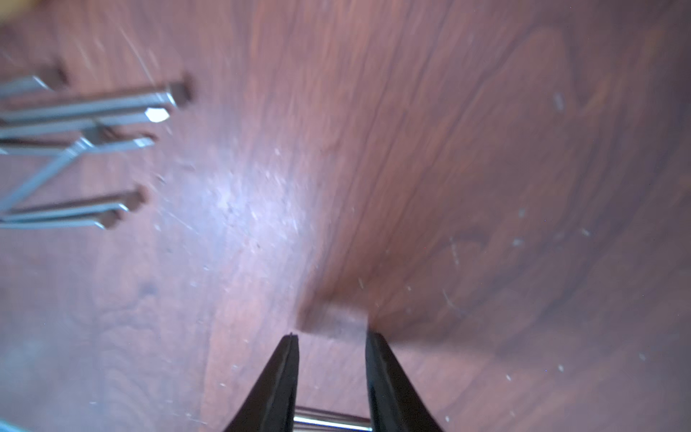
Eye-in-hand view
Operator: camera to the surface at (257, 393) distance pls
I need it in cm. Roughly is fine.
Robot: 7 cm.
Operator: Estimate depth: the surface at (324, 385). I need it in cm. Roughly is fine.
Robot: 11 cm.
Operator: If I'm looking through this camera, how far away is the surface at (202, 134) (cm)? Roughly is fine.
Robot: 8 cm.
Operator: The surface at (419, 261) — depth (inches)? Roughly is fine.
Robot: 3 in.
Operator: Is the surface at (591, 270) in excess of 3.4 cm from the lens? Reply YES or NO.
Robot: YES.
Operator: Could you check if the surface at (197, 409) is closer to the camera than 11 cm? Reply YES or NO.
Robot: NO.
